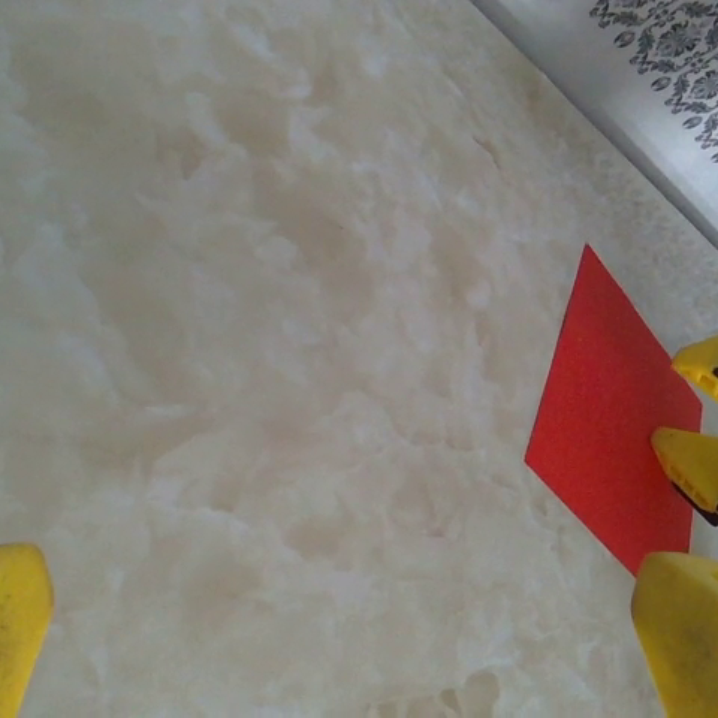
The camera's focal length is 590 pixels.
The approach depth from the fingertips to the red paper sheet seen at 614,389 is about 29.1 centimeters.
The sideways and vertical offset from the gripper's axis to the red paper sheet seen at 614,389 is 18.9 centimeters right and 12.3 centimeters down.
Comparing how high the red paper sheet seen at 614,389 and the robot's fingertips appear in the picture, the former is higher.
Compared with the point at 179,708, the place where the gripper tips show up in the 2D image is higher.
